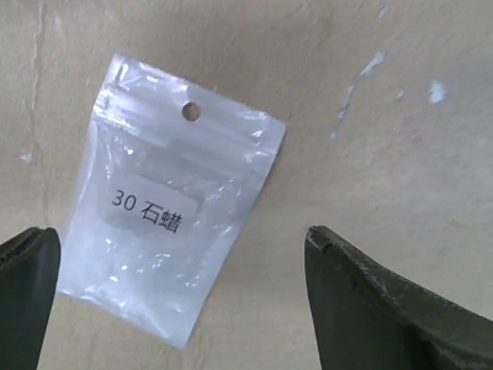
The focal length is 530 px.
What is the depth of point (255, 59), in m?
0.163
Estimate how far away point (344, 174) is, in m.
0.172
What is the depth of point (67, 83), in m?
0.171
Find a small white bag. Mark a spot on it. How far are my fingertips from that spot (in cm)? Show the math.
Where the fingertips would meet: at (179, 239), depth ~ 14.8 cm
Small white bag: at (179, 153), depth ~ 17.6 cm
Forward = object depth - fingertip depth = 17.6 - 14.8 = 2.8 cm
Right of the fingertips ~ -0.2 cm
Down from the fingertips ~ -2.4 cm
Distance = sqrt(forward**2 + right**2 + down**2) = sqrt(2.8**2 + (-0.2)**2 + (-2.4)**2) = 3.7 cm
